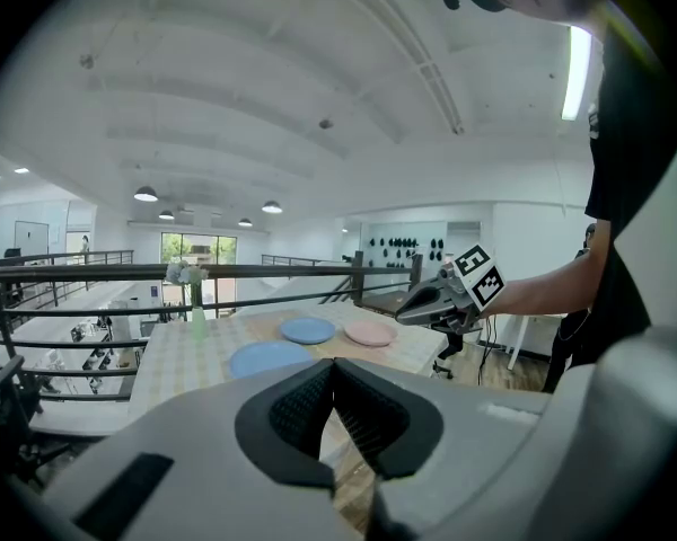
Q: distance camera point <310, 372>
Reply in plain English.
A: From where the picture was taken, point <310, 372> is about 0.08 m away.
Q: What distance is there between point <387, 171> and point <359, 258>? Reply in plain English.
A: The distance separating point <387, 171> and point <359, 258> is roughly 1.96 m.
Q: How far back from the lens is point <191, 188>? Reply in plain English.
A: The distance between the camera and point <191, 188> comes out to 3.69 m.
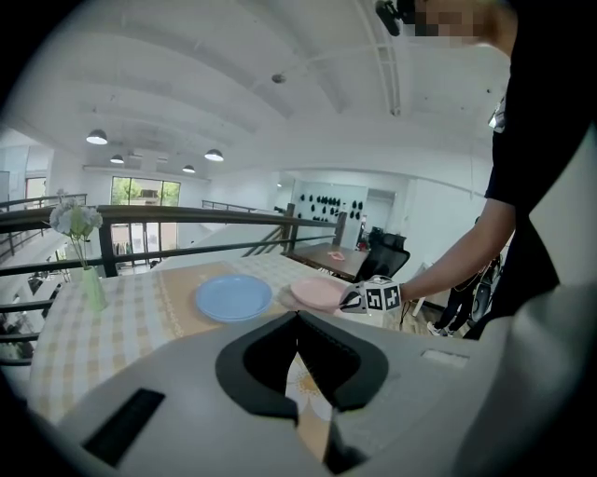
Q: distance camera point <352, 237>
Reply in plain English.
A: From where the picture was taken, point <352, 237> is about 4.32 m away.
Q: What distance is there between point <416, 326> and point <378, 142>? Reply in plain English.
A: The distance separating point <416, 326> and point <378, 142> is roughly 3.26 m.
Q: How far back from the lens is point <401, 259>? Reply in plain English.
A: The distance between the camera and point <401, 259> comes out to 1.15 m.
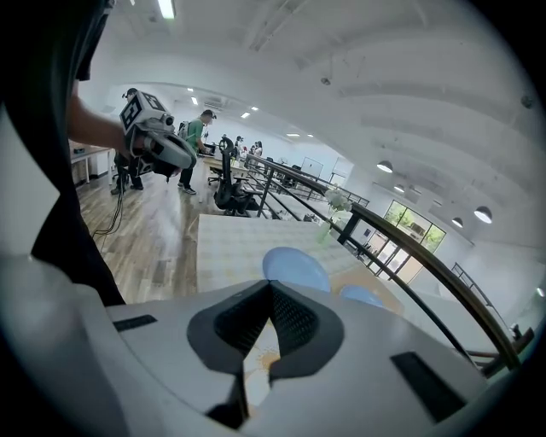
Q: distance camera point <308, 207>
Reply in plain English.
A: From where the picture was taken, point <308, 207> is about 1.23 m away.
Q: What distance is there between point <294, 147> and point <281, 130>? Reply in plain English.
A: The distance separating point <294, 147> and point <281, 130> is roughly 0.87 m.
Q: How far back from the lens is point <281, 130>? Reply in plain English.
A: The distance between the camera and point <281, 130> comes out to 4.52 m.
